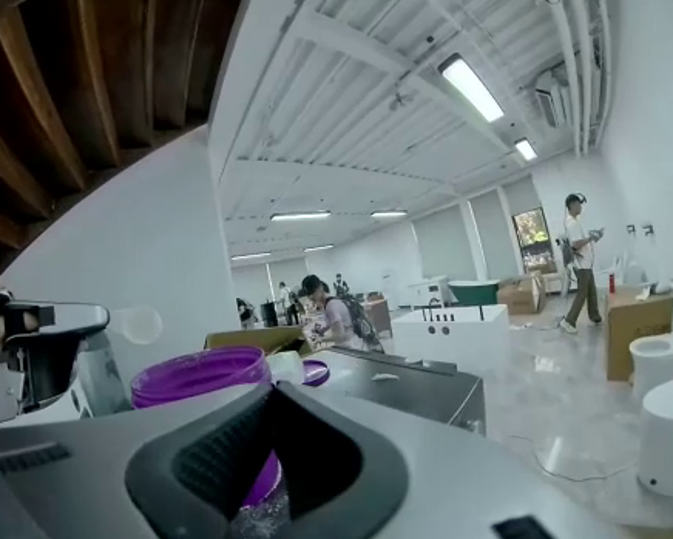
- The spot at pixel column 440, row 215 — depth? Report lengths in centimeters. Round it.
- 519 cm
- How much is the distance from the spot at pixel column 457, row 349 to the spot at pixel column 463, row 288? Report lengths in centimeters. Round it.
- 275 cm
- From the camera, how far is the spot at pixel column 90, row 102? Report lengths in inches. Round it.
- 21 in
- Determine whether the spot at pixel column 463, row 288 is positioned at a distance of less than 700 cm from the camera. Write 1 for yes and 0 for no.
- 1
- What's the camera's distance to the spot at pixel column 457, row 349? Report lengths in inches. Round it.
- 108 in
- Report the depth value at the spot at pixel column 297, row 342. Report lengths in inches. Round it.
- 50 in
